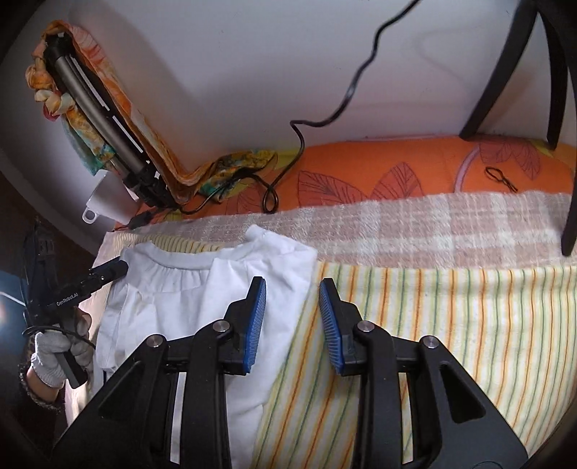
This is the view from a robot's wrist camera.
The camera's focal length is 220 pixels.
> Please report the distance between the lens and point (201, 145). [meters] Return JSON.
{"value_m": 0.235}
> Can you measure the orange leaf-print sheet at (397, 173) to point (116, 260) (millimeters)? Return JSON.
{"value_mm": 348}
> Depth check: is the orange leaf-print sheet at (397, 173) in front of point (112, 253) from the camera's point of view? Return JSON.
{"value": true}
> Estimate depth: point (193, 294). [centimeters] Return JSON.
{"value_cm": 15.0}
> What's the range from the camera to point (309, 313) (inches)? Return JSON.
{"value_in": 4.6}
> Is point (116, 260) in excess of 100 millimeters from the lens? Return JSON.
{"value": true}
